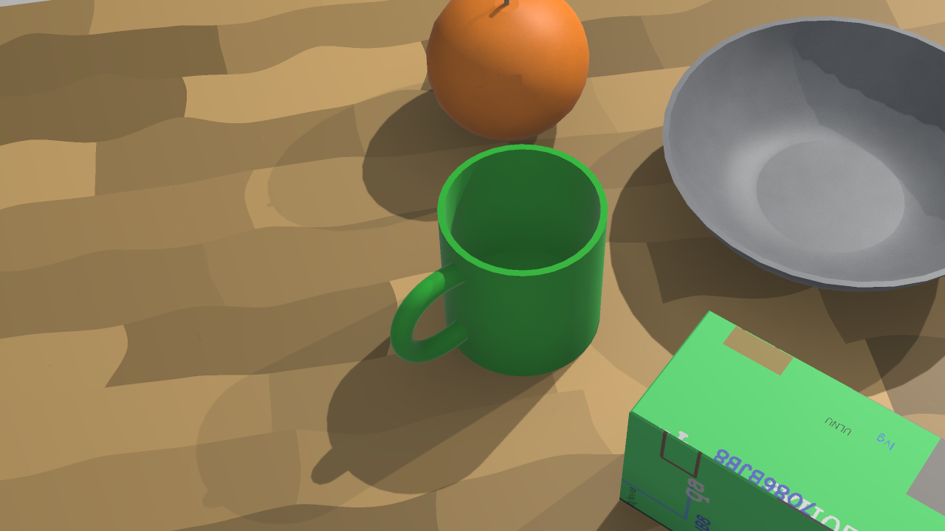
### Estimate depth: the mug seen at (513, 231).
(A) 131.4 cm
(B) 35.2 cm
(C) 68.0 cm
C

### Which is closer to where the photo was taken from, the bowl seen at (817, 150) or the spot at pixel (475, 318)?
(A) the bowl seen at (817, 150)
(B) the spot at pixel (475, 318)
B

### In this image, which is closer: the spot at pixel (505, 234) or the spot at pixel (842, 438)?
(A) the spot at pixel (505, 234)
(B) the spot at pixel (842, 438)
B

